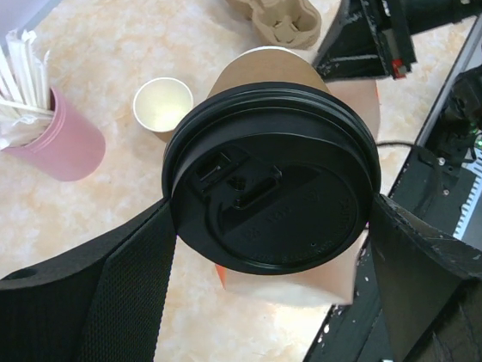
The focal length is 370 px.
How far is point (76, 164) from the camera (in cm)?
56.1
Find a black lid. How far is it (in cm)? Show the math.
Position in the image: (271, 170)
Edges: (162, 177), (379, 177)
Size in pixels = 379 - 162 = 217 px
True size ≈ 8.2 cm
Distance = focal length * true size / size in pixels = 370 * 8.2 / 217 = 14.0 cm
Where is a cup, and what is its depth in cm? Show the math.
Position in the image: (64, 153)
Edges: (41, 170), (83, 117)
Size in pixels = sqrt((83 - 41)^2 + (170 - 117)^2) = 68 px
True size ≈ 9.5 cm
Distance = focal length * true size / size in pixels = 370 * 9.5 / 68 = 51.7 cm
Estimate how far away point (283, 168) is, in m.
0.131
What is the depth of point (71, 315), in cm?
6.7
